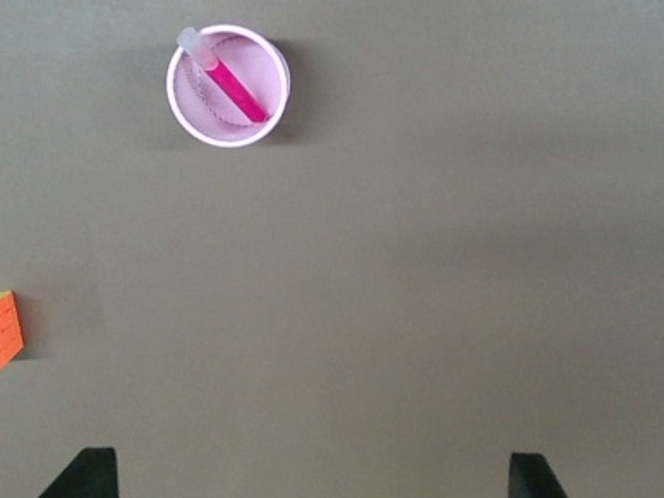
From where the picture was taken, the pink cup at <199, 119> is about 546mm away.
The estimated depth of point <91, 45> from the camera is 585mm.
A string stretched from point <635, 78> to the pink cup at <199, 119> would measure 391mm.
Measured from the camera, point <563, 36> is 582mm away.
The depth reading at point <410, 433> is 691mm.
